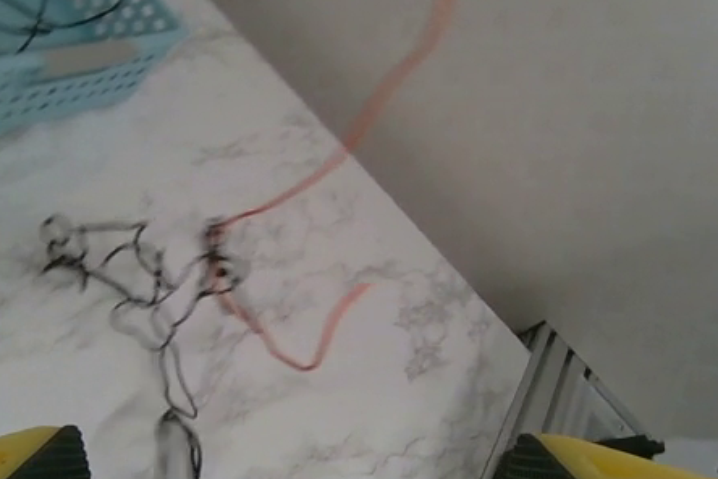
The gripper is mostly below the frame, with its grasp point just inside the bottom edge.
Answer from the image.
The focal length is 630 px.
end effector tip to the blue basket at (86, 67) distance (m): 0.38
